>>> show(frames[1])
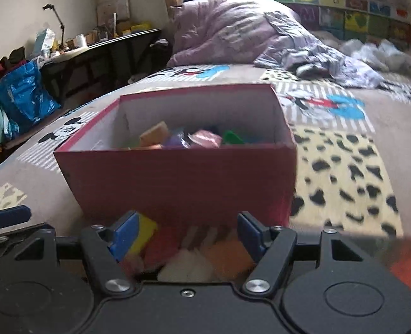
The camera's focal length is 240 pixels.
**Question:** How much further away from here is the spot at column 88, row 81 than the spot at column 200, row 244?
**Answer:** 151.4 centimetres

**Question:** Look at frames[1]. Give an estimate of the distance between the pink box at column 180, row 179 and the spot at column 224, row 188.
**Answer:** 4.3 centimetres

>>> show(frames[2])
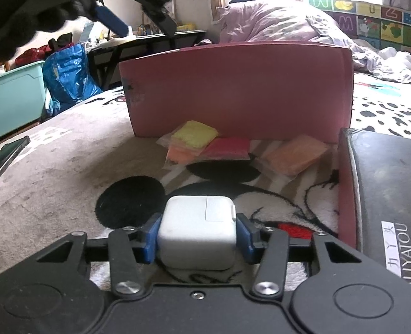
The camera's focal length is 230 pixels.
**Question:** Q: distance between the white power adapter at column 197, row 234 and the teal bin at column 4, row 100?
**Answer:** 118.5 centimetres

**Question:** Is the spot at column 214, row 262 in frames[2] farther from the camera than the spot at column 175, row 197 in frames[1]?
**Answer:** no

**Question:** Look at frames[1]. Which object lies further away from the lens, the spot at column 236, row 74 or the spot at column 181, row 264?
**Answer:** the spot at column 236, row 74

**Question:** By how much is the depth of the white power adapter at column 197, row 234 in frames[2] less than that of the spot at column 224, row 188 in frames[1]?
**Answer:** 12.2 centimetres

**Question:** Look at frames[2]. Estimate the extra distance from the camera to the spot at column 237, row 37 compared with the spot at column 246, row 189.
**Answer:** 92.8 centimetres

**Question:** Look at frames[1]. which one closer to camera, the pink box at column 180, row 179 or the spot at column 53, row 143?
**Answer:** the pink box at column 180, row 179

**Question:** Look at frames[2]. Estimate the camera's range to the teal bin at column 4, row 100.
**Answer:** 76.0 centimetres

